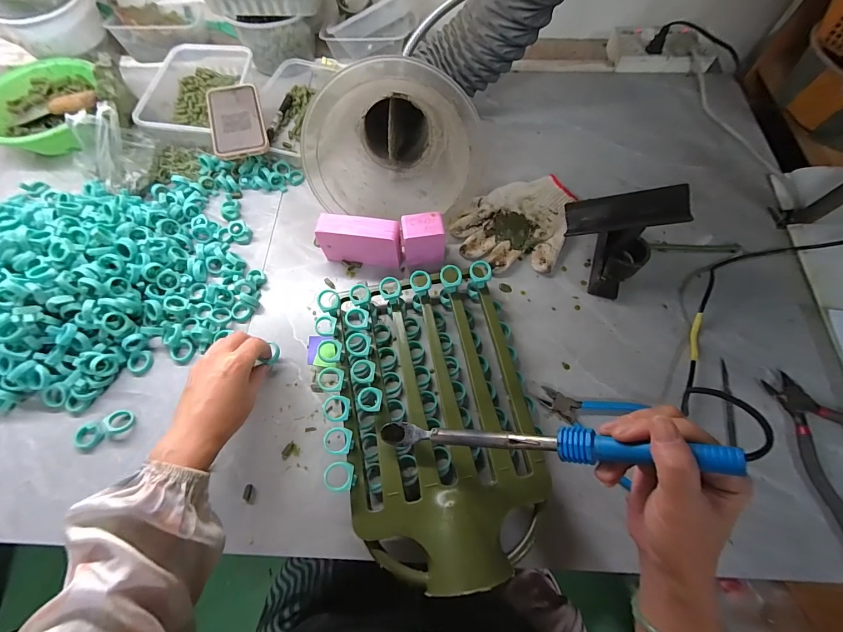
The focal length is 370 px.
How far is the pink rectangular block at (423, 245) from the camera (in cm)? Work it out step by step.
Endpoints: (425, 212), (425, 271)
Actual span ≈ 7.9 cm
Apparent span = 271 - 212 = 59 px
Depth = focal length * actual span / apparent span = 370 * 7.9 / 59 = 49.5 cm
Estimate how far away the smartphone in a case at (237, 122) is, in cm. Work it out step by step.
Endpoints: (230, 85), (242, 157)
Actual span ≈ 11.4 cm
Apparent span = sqrt((242 - 230)^2 + (157 - 85)^2) = 73 px
Depth = focal length * actual span / apparent span = 370 * 11.4 / 73 = 57.8 cm
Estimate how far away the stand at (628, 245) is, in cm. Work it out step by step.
Endpoints: (565, 235), (691, 214)
Actual span ≈ 16.4 cm
Apparent span = sqrt((691 - 565)^2 + (235 - 214)^2) = 128 px
Depth = focal length * actual span / apparent span = 370 * 16.4 / 128 = 47.4 cm
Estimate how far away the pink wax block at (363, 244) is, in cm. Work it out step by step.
Endpoints: (314, 234), (400, 244)
Actual span ≈ 11.9 cm
Apparent span = sqrt((400 - 314)^2 + (244 - 234)^2) = 87 px
Depth = focal length * actual span / apparent span = 370 * 11.9 / 87 = 50.6 cm
